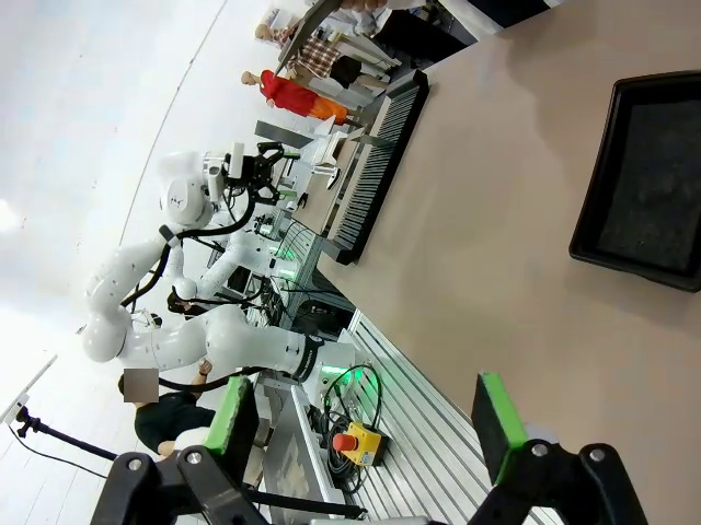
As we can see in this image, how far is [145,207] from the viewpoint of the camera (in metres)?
4.855

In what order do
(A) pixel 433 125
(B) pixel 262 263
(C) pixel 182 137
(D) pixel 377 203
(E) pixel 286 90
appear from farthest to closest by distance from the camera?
(C) pixel 182 137
(E) pixel 286 90
(B) pixel 262 263
(D) pixel 377 203
(A) pixel 433 125

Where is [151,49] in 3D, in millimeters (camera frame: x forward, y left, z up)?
(4146, 2634, 2925)

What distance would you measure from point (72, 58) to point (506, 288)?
596.0 cm

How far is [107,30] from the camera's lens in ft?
12.603

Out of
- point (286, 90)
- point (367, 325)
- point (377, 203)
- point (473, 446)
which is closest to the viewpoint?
point (473, 446)

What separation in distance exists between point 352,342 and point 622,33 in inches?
38.40

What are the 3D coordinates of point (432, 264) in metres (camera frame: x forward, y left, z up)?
(0.589, -0.121, 0.011)

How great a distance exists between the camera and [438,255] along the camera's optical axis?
22.84 inches

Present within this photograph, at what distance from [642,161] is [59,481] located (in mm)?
3510

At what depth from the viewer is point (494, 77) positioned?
0.583m

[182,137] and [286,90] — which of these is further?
[182,137]

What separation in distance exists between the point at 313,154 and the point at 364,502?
246.6 centimetres

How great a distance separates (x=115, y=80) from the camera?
4.125 m

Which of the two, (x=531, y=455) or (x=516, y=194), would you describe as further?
(x=516, y=194)

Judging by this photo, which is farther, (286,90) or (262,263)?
(286,90)

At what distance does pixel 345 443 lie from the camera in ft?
2.501

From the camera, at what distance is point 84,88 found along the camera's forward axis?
400.1cm

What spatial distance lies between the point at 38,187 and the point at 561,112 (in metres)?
6.018

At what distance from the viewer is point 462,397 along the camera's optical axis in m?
0.423

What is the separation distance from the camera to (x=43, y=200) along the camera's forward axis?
4.236 m

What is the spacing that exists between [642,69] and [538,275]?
261 mm

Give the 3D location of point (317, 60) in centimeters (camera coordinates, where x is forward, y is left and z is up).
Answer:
(379.7, 37.0, 225.6)
